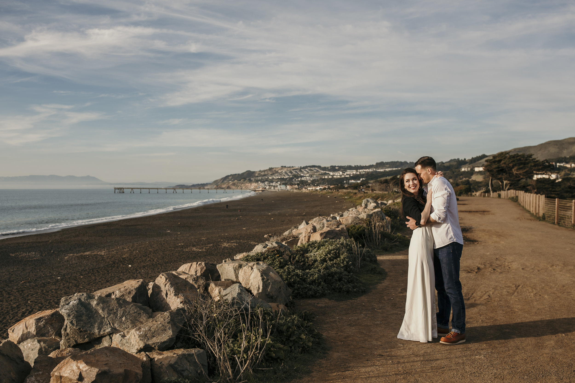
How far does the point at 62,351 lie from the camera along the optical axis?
3697mm

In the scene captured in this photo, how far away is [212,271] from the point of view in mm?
6562

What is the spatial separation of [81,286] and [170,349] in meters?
7.10

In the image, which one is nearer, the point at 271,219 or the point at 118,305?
the point at 118,305

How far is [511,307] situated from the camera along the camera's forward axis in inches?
227

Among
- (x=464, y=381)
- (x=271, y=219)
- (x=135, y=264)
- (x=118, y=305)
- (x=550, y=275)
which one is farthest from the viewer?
(x=271, y=219)

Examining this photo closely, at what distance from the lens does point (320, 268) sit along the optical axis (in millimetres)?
7457

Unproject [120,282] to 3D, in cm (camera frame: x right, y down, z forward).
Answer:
(-479, 260, 988)

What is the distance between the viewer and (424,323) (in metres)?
4.34

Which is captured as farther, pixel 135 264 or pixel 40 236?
pixel 40 236

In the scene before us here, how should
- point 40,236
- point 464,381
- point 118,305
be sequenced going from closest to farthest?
point 464,381
point 118,305
point 40,236

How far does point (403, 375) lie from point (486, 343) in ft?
4.87

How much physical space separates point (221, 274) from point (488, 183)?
3303 inches

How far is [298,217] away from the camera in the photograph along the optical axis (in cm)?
2738

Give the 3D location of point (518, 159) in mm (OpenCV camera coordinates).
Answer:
(33075, -4535, 49375)

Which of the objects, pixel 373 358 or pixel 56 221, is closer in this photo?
pixel 373 358

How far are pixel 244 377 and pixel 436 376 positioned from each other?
2.02 meters

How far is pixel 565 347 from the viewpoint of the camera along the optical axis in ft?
13.8

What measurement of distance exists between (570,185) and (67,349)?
48.1 metres

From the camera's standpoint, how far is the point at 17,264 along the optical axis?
12.6 m

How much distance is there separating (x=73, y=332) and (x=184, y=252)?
978 cm

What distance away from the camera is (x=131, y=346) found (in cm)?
361

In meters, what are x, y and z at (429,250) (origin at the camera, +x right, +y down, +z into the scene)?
(1.75, 0.72, 4.25)
